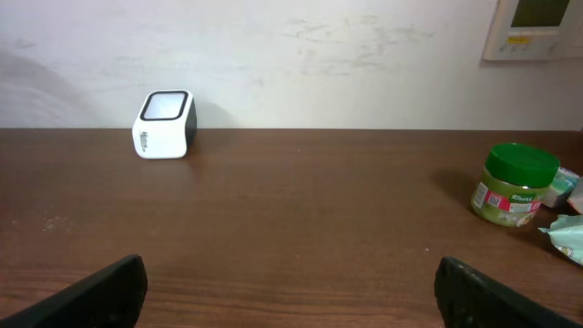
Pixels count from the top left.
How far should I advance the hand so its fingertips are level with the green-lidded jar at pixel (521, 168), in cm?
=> 21.5 centimetres
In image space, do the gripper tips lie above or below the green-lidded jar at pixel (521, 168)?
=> below
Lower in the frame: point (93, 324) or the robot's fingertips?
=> point (93, 324)
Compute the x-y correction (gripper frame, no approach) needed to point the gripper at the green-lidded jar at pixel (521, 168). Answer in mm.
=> 250 millimetres to the right, then 65 millimetres down
